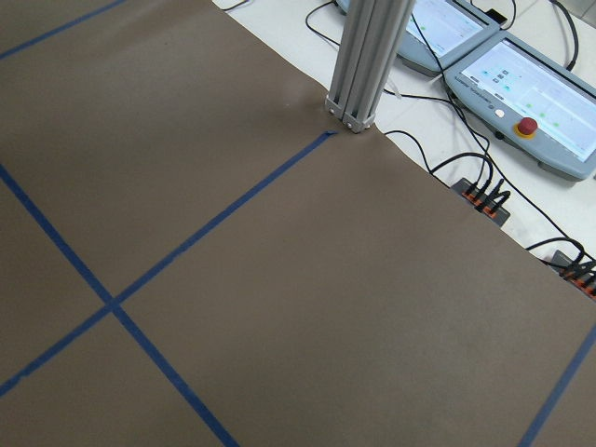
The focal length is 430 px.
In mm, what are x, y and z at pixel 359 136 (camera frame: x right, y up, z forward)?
(84, 118, 592)

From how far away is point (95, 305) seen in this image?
0.451 m

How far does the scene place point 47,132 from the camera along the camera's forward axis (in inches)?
21.51

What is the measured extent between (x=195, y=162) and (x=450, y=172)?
0.414 metres

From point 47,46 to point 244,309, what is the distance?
1.594 ft

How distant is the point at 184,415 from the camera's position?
0.411 metres

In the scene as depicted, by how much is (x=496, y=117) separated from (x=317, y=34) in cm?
37.2

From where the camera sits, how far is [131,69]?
611 millimetres

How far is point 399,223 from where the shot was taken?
0.536 meters

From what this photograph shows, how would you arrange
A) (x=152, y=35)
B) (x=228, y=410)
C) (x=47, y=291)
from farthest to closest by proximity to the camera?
1. (x=152, y=35)
2. (x=47, y=291)
3. (x=228, y=410)

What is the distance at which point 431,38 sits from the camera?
32.39 inches

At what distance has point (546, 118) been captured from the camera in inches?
29.54

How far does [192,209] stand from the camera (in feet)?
1.692

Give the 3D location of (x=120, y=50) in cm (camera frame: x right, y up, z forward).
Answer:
(-26.0, 25.0, 62.6)

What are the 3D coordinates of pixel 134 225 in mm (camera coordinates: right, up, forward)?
(-190, -4, 498)

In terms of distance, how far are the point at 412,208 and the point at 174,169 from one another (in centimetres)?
30.3

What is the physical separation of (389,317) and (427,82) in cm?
51.1

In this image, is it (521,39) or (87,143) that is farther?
(521,39)

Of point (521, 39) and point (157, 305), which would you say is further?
point (521, 39)

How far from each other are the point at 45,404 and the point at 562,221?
0.740m

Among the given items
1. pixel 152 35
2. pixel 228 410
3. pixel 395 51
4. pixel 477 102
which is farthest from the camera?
pixel 477 102

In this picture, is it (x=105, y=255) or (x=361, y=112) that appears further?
(x=361, y=112)

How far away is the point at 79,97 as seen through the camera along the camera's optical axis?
0.578 meters
